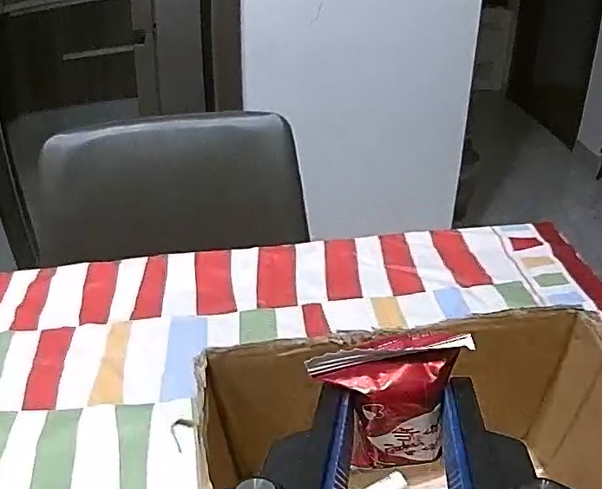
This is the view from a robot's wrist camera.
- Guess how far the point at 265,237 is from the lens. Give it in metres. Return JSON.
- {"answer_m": 0.71}
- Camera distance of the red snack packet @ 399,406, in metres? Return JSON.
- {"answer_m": 0.11}
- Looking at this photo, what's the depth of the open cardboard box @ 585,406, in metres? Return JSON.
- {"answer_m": 0.29}
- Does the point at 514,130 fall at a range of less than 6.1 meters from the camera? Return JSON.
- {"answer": true}
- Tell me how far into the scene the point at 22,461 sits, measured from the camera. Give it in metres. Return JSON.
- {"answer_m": 0.38}
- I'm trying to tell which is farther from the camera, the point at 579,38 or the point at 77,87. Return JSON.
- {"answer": "point at 77,87"}
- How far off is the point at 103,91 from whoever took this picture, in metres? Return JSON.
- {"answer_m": 3.10}
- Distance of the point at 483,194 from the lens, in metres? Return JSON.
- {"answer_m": 2.20}
